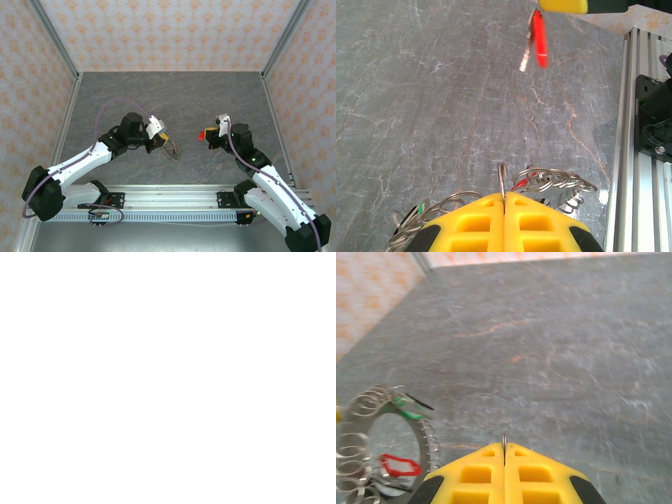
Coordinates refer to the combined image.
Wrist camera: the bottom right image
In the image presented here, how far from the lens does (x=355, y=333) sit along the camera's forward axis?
683 mm

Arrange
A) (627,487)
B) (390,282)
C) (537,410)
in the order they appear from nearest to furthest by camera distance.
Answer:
1. (627,487)
2. (537,410)
3. (390,282)

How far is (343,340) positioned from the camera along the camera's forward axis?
660 mm

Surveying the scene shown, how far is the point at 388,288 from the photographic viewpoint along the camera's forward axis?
739 millimetres

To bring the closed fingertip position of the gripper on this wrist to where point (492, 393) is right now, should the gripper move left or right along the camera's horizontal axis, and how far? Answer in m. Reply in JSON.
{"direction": "left", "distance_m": 0.023}

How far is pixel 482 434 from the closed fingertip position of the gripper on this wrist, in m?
0.23

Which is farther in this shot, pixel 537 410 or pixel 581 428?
pixel 537 410

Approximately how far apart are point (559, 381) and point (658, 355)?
0.15 metres

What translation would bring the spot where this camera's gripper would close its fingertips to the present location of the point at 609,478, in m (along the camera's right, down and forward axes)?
(0.117, 0.081, 0.137)

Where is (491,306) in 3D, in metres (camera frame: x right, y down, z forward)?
(-0.036, -0.174, 0.508)

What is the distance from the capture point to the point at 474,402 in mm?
353

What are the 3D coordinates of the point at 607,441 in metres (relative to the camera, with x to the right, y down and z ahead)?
(0.126, 0.081, 0.253)

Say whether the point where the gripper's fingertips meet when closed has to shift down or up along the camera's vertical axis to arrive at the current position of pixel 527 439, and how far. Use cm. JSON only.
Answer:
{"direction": "down", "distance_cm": 5.3}

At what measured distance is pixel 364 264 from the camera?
0.66m

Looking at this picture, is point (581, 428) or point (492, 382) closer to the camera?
point (581, 428)

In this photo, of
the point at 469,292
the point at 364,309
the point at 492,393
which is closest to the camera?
the point at 492,393

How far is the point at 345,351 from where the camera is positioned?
62.2 centimetres

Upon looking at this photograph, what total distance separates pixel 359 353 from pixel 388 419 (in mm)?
314

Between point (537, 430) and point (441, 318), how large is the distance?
0.41 m

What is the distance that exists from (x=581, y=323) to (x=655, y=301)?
0.416 ft

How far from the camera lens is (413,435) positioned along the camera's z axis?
0.35 m

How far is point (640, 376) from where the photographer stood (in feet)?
0.94

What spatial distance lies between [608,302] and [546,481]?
0.41 metres

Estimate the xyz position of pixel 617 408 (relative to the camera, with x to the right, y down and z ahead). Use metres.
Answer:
(0.149, 0.043, 0.272)

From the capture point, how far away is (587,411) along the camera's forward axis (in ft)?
0.93

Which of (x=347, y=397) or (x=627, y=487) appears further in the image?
(x=347, y=397)

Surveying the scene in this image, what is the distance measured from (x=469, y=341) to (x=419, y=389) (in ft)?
0.48
